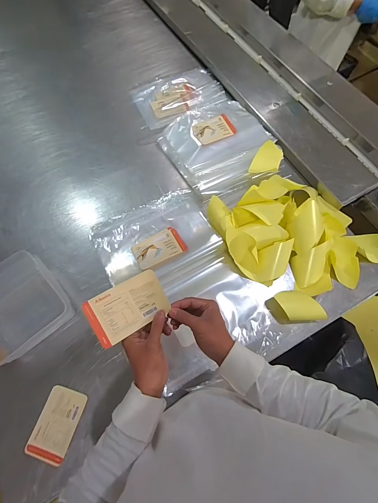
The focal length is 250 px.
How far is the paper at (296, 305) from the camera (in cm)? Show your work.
Opposite edges: (268, 309), (321, 306)
True size: about 13.2 cm
Apparent size = sqrt((321 - 268)^2 + (309 - 306)^2) = 53 px
Depth = focal length * true size / apparent size = 250 * 13.2 / 53 = 62.3 cm
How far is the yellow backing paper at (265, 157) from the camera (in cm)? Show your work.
Opposite edges: (270, 140), (253, 174)
True size: about 12.0 cm
Apparent size = sqrt((270 - 253)^2 + (174 - 140)^2) = 38 px
Depth = focal length * true size / apparent size = 250 * 12.0 / 38 = 78.9 cm
